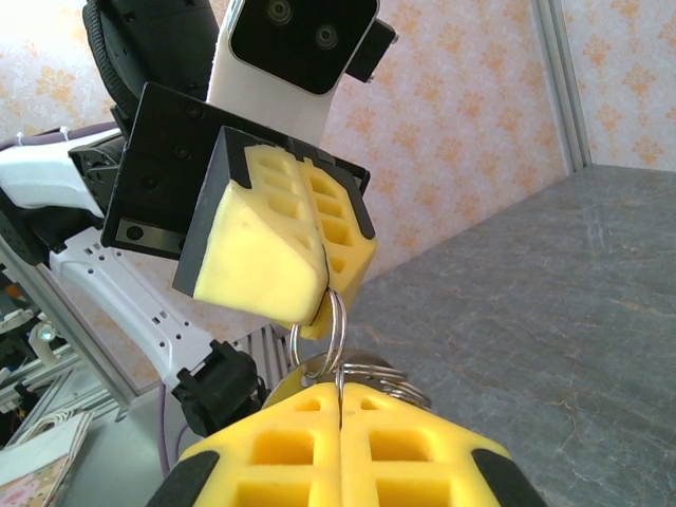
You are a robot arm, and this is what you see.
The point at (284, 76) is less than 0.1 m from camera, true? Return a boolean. False
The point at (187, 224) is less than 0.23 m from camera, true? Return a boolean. True
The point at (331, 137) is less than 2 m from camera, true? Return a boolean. True
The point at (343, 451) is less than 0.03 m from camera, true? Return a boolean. False
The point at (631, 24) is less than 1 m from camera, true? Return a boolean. True
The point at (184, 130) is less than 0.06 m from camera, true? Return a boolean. False
